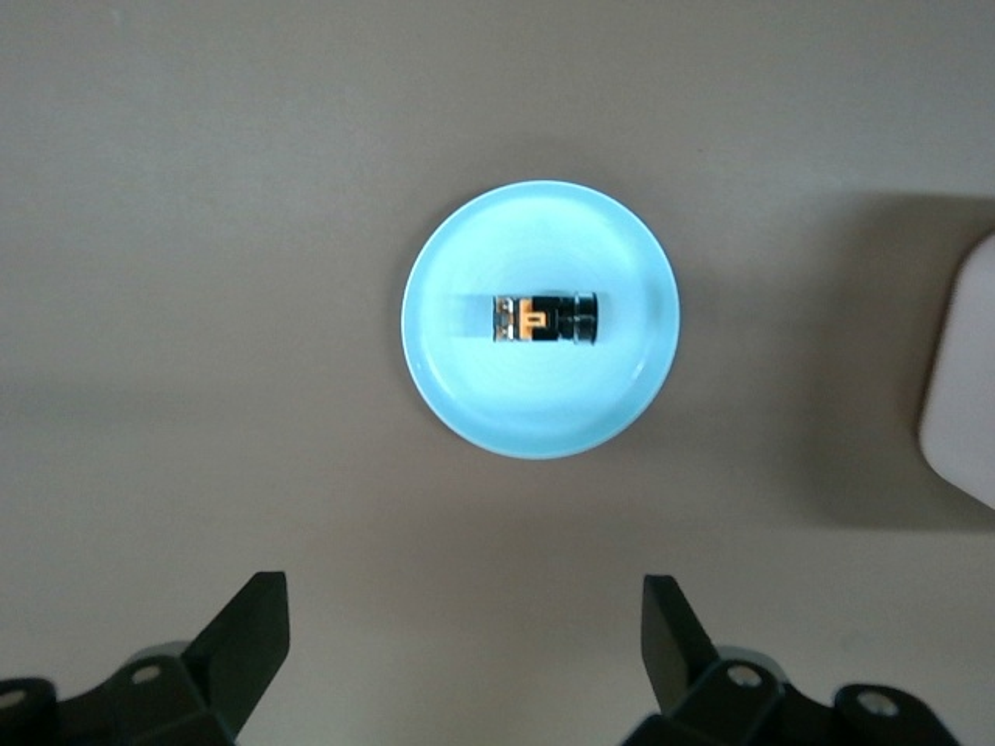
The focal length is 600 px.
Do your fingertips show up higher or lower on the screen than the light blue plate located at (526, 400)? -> lower
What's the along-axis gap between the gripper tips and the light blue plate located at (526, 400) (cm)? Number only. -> 26.7
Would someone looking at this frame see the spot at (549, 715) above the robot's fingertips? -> no
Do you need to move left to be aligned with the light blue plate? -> no
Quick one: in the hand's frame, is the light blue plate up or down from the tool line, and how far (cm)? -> up 2.4
